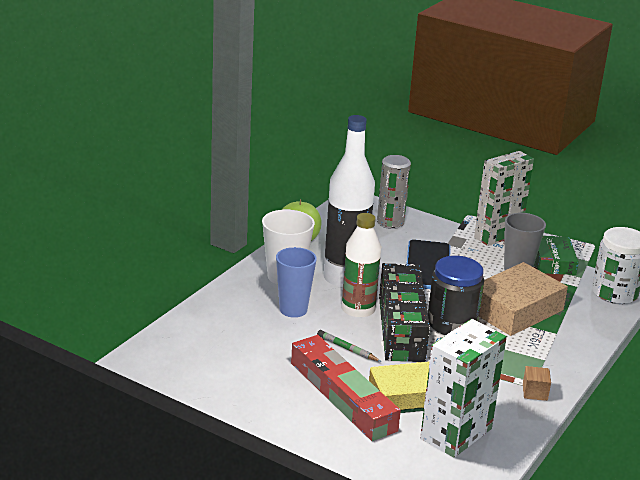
Input: Not the pixel distance, the real one: how far is the can near <393, 191> from the box near <520, 298>? Use a full sentence.
Output: The distance of the can near <393, 191> from the box near <520, 298> is about 1.2 feet.
Input: depth of the cup near <522, 239>
Use a full sentence.
Output: From the viewpoint of this photo, the cup near <522, 239> is 6.9 feet away.
Input: Would you say the can near <393, 191> or the spot at pixel <175, 467> is farther from the camera? Use a full sentence.
Output: Of the can near <393, 191> and the spot at pixel <175, 467>, the one sitting further away is the can near <393, 191>.
Input: I want to know how far the spot at pixel <391, 391> is from the camera. Use a full sentence.
Output: Relative to the camera, the spot at pixel <391, 391> sits at a depth of 5.8 feet.
Input: The box near <520, 298> or the spot at pixel <485, 367>, farther from camera? Use a full sentence.
Output: In this photo, of the box near <520, 298> and the spot at pixel <485, 367>, the more distant one is the box near <520, 298>.
Input: How much more distant from the viewpoint is the spot at pixel <413, 248> than the spot at pixel <301, 358>? Use a full sentence.
Output: The range offset of the spot at pixel <413, 248> beyond the spot at pixel <301, 358> is 1.2 feet.
Input: Please give distance of the cup near <522, 239> from the spot at pixel <391, 391>. Use a full sentence.
Output: Taking depth into account, the cup near <522, 239> and the spot at pixel <391, 391> are 1.6 feet apart.
